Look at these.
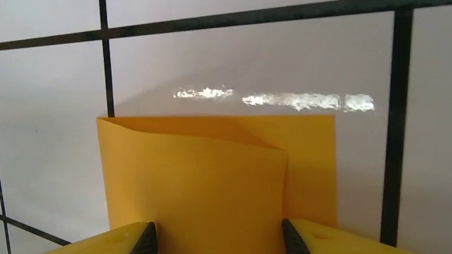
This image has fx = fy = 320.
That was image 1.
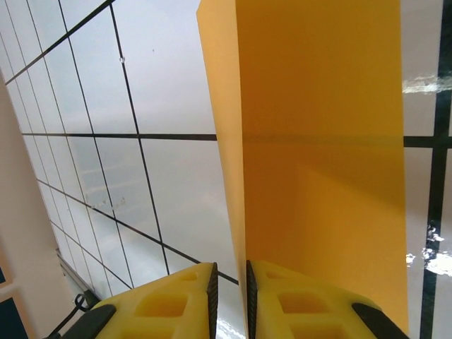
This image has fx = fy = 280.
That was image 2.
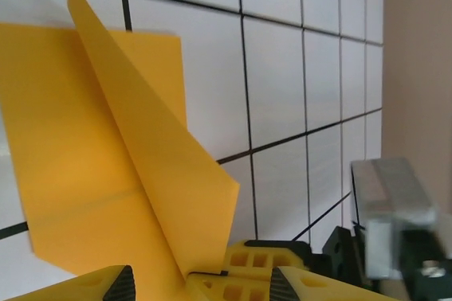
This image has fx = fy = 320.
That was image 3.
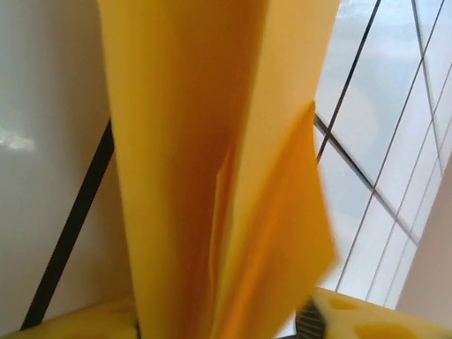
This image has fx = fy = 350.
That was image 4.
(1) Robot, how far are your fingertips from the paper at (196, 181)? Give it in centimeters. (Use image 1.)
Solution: 1.8
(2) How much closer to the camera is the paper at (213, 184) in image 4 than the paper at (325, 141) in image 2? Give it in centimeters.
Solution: 3.2
